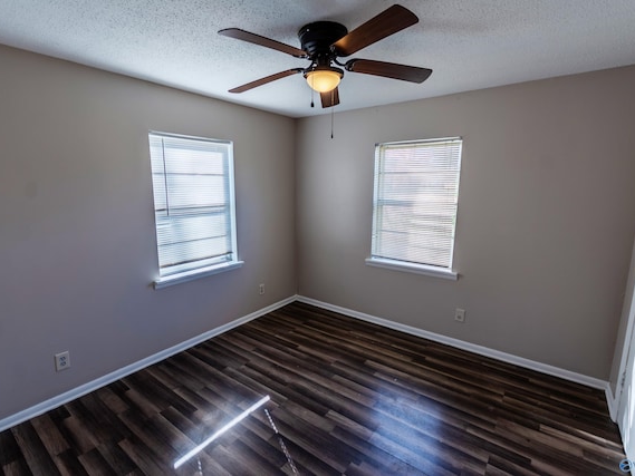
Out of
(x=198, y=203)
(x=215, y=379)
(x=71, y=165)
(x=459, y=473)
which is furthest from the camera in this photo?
(x=198, y=203)

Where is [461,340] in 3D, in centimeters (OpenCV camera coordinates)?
(138, 99, 305)

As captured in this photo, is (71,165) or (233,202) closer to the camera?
(71,165)

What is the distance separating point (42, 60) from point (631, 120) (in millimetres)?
3896

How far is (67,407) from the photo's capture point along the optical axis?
216 cm

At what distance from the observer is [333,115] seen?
140 inches

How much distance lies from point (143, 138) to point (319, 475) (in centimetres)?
264

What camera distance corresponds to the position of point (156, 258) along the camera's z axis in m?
2.68

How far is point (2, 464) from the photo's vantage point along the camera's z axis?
171 centimetres

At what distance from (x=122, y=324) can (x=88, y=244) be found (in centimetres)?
71

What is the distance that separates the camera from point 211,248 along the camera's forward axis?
10.4 feet

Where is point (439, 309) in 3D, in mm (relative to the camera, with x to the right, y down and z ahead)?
(1195, 705, 3126)

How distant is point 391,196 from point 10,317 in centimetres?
320

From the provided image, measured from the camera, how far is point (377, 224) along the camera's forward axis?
3.47 meters

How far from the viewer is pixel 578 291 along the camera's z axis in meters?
2.47

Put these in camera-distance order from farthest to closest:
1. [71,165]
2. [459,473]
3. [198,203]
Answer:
1. [198,203]
2. [71,165]
3. [459,473]

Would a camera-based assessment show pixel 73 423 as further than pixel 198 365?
No

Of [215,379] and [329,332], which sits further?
[329,332]

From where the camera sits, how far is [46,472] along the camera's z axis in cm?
167

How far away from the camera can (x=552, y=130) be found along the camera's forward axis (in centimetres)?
243

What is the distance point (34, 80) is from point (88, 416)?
7.26 feet

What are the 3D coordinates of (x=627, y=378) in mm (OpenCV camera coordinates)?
(1907, 866, 1984)

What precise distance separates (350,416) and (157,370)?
1.66 meters
